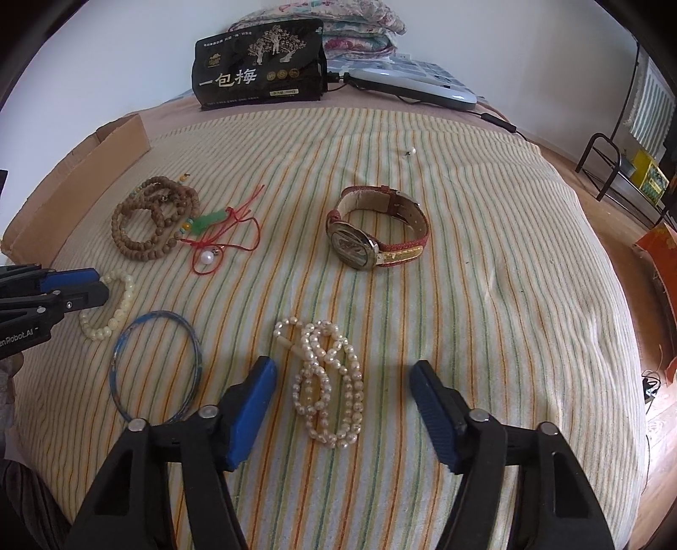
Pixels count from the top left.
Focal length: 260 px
in the picture how much farther away pixel (381, 89) is than pixel (470, 342)
Round it. Reply in plain English.
The range offset of pixel (381, 89) beyond pixel (470, 342) is 21 cm.
Please determine how far apart pixel (403, 408) and pixel (470, 342) are. Round it. Reply in plain English.
A string stretched from pixel (403, 408) to pixel (470, 342) would measure 5 cm.
which one closer to camera, pixel (403, 408) or pixel (515, 229)? Reply in plain English.
Depth-wise, of pixel (403, 408) and pixel (515, 229), the nearer is pixel (403, 408).
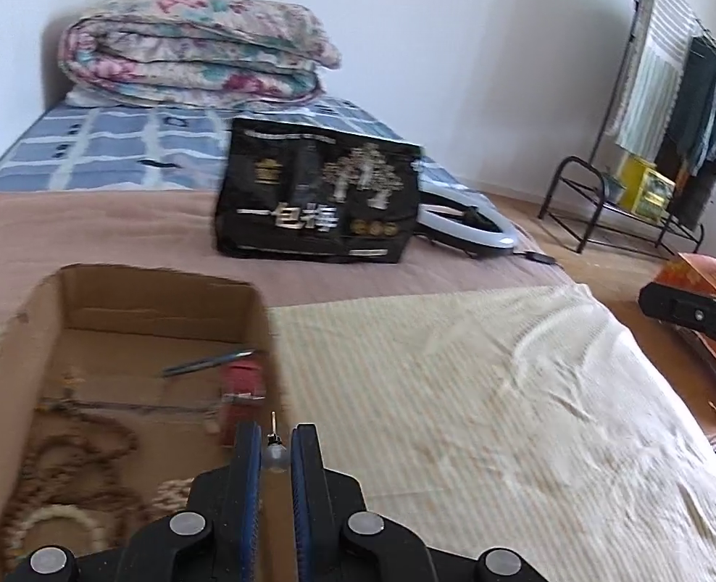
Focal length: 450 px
Please determine how far apart pixel (467, 453) and pixel (218, 54) are. Round it. Reply in plain English.
A string stretched from pixel (467, 453) to pixel (218, 54) would measure 109 cm.
which one closer to camera, pixel (2, 409) or pixel (305, 276)? Reply in plain English.
Depth-wise, of pixel (2, 409) and pixel (305, 276), the nearer is pixel (2, 409).
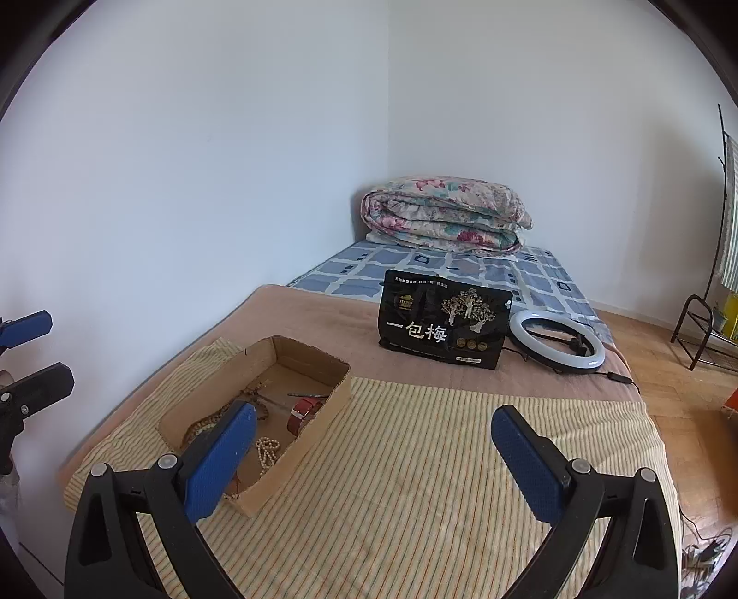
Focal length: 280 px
Please determine how far apart pixel (544, 410) and pixel (545, 378) are. Round it. Reply in plain English.
A string stretched from pixel (544, 410) to pixel (545, 378) would measure 10 cm.
which one closer to camera, pixel (496, 341) or pixel (477, 421)? Reply in plain English.
Depth-wise, of pixel (496, 341) and pixel (477, 421), the nearer is pixel (477, 421).
